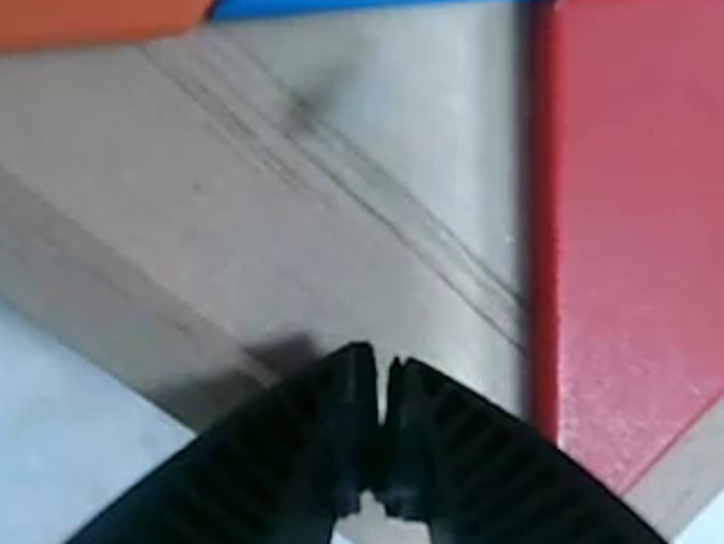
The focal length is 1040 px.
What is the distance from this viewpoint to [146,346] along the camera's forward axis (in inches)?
5.64

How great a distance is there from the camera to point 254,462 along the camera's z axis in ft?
0.373

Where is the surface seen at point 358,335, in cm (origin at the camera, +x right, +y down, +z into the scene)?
(0.0, 0.9, 14.8)

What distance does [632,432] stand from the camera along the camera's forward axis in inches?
5.91

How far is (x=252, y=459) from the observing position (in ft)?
0.374

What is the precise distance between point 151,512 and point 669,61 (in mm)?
87

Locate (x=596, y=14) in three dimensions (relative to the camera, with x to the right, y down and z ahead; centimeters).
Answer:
(3.1, -3.4, 13.4)

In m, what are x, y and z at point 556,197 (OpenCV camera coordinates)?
(0.027, -0.010, 0.141)

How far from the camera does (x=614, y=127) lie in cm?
13.9

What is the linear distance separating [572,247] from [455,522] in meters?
0.053

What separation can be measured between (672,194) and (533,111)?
0.89 inches

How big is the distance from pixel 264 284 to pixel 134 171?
23mm

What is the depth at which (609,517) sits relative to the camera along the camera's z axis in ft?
0.331

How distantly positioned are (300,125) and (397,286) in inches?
1.04

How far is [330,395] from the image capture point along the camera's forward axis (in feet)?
0.411

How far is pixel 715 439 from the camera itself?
0.152 meters

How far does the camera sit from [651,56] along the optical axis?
5.37 inches
